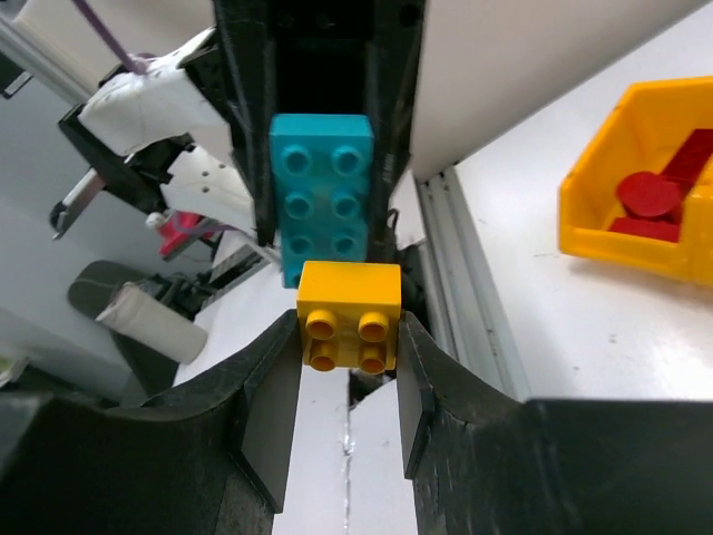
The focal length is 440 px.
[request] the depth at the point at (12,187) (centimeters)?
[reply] about 220.9 cm
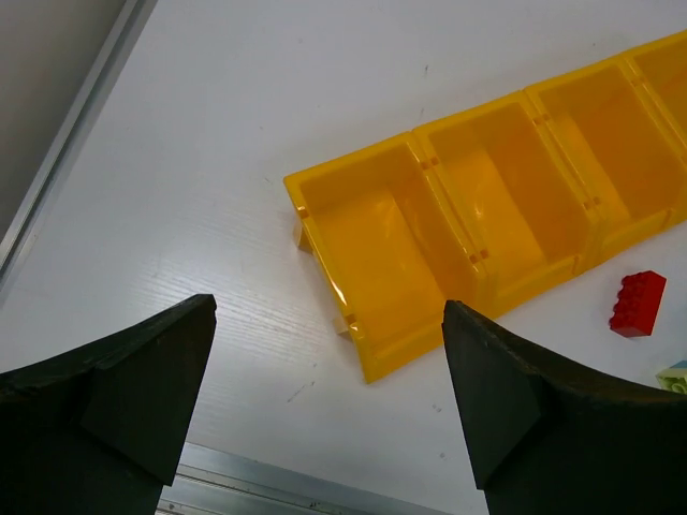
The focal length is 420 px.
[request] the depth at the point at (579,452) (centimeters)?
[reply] about 6.4 cm
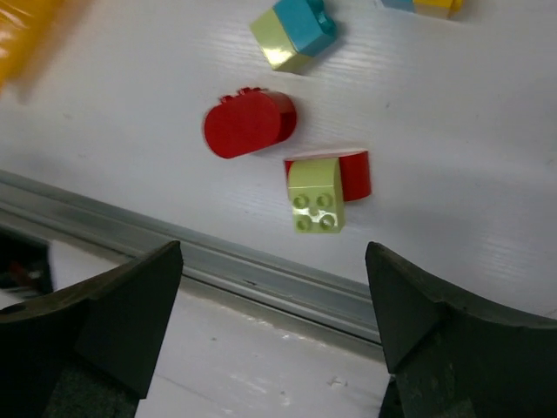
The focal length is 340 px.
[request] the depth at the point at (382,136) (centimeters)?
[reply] about 23.2 cm
